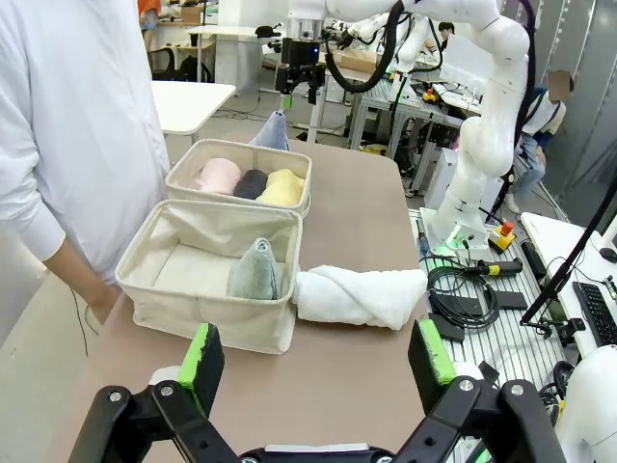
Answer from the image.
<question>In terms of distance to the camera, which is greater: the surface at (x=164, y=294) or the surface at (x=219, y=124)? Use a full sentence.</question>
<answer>Of the surface at (x=164, y=294) and the surface at (x=219, y=124), the one farther from the camera is the surface at (x=219, y=124).</answer>
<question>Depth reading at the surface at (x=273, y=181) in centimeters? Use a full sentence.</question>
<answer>The surface at (x=273, y=181) sits 78.0 centimeters from the camera.</answer>
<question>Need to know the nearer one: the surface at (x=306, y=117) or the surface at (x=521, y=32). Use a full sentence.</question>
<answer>Of the surface at (x=306, y=117) and the surface at (x=521, y=32), the camera is closer to the surface at (x=521, y=32).</answer>
